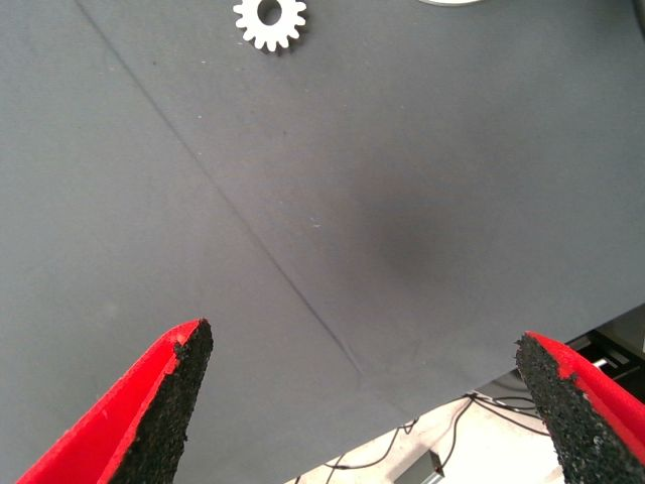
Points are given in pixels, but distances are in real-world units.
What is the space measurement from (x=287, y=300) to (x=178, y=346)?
22.3 cm

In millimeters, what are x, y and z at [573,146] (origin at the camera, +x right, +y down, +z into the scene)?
(166, -68, 264)

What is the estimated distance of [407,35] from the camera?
0.247 metres

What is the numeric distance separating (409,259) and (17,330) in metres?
0.322

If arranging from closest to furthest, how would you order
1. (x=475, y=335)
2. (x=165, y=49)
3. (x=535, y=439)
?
(x=165, y=49), (x=475, y=335), (x=535, y=439)

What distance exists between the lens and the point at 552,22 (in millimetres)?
242

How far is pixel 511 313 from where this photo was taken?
0.302m

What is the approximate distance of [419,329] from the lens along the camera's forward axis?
308 millimetres

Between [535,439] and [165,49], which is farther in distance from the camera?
[535,439]

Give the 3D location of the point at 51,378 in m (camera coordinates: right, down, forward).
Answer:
(-0.237, 0.113, 0.332)

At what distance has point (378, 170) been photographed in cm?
27.2

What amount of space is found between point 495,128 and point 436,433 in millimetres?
1391

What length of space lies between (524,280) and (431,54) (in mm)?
175

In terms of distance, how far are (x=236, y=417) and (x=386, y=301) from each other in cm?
16.8

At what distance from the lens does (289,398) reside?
330mm

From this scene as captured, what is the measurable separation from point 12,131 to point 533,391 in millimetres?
342

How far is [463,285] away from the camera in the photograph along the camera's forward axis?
11.66 inches

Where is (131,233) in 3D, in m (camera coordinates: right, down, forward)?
(-0.147, -0.009, 0.290)

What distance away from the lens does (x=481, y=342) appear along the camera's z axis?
0.310 metres

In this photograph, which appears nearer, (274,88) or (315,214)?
(274,88)

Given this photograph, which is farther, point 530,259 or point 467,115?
point 530,259

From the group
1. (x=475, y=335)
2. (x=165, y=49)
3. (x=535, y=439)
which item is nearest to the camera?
(x=165, y=49)

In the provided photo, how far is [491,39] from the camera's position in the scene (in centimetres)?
24.6
